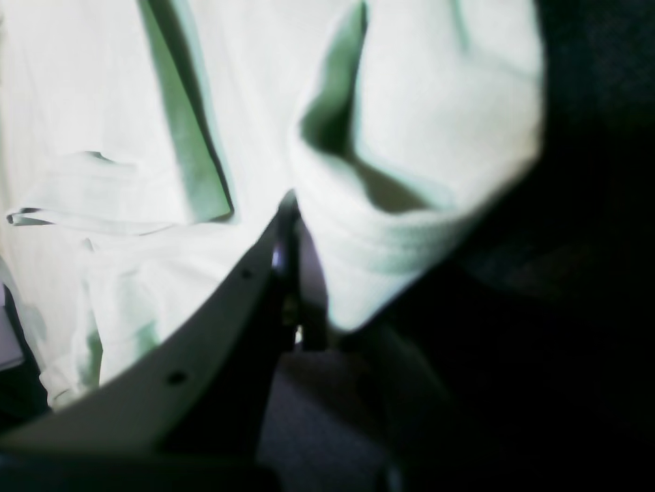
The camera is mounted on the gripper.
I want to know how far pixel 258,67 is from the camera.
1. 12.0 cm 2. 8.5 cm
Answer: 1
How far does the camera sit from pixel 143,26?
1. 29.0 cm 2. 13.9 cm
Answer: 2
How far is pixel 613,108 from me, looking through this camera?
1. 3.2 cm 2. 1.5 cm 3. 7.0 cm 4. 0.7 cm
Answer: 3
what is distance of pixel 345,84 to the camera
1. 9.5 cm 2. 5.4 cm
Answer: 1
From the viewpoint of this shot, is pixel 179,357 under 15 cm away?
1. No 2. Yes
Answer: 2
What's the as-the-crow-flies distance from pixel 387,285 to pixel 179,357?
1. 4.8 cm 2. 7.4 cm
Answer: 1
